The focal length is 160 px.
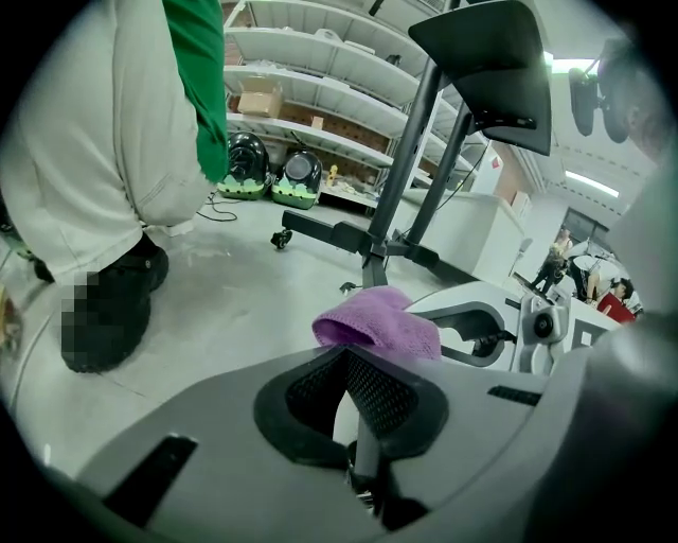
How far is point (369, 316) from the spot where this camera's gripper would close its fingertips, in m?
0.026

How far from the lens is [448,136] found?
156.0 centimetres

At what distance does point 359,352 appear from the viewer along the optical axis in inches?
3.64

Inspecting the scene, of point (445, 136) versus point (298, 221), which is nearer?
point (298, 221)

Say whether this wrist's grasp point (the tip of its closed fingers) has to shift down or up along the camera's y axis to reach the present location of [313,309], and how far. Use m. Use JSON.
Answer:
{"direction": "down", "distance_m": 0.029}

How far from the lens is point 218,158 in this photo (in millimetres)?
221

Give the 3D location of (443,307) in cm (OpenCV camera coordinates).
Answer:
(8.2, 3.1, 11.4)

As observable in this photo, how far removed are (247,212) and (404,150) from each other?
2.389ft

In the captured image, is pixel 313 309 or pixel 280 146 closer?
pixel 313 309

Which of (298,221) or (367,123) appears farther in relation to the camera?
(367,123)

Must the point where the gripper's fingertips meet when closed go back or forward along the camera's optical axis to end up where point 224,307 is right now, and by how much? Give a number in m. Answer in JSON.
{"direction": "forward", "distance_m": 0.134}

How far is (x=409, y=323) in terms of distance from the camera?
0.098 metres

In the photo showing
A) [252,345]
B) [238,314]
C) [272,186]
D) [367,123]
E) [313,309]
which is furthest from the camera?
[367,123]

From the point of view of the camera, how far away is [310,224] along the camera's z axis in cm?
44.3

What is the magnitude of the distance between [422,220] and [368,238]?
0.231 meters

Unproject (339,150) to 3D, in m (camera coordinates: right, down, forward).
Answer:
(-0.019, -1.243, 1.456)

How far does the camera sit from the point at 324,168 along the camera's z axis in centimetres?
168.3

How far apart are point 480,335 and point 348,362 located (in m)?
0.123

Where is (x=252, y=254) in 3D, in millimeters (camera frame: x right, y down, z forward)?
(-248, -40, 414)

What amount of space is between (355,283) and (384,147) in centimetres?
202.9

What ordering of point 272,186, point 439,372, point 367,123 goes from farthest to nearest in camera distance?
point 367,123
point 272,186
point 439,372

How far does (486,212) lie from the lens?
47.3 centimetres

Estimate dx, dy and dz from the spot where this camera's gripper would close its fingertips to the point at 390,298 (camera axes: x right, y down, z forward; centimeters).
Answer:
(3.2, -2.9, 1.6)

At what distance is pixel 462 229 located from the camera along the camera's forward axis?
577mm

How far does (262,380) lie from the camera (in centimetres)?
6.1

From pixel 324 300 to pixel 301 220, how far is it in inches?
9.71

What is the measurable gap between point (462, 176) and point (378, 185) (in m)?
1.179
